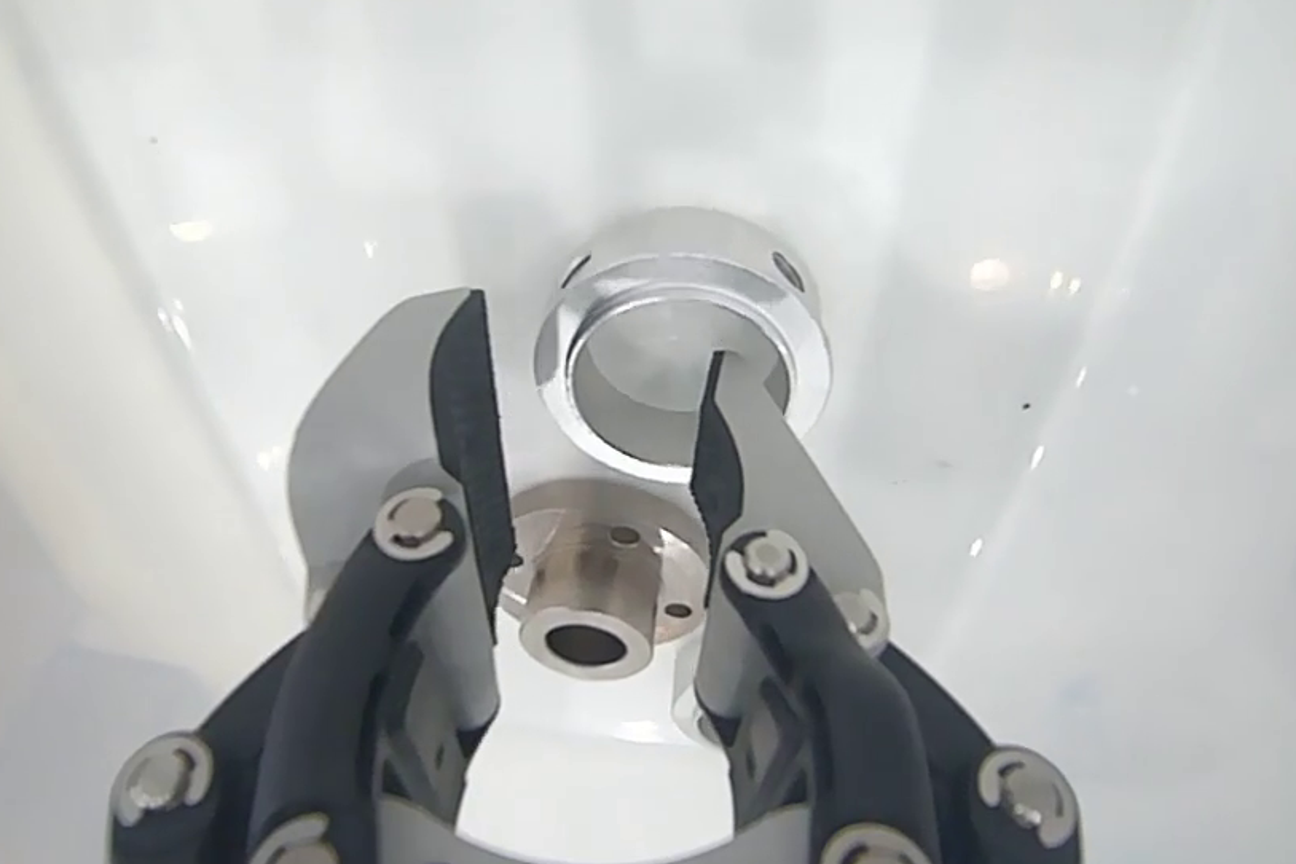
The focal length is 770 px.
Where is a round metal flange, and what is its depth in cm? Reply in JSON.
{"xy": [662, 292], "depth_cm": 12.3}
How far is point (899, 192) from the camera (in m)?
0.117
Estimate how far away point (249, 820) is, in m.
0.070
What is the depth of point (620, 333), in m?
0.137
